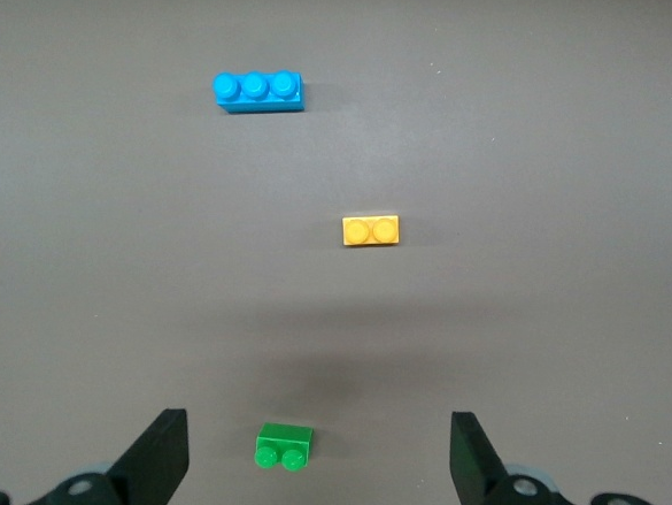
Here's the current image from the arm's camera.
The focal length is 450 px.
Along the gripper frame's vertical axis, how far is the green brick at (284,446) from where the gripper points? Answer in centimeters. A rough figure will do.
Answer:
Down: 20 cm
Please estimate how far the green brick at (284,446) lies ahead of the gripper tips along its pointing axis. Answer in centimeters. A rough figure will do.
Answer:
Roughly 34 cm
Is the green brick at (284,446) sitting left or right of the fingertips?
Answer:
Left
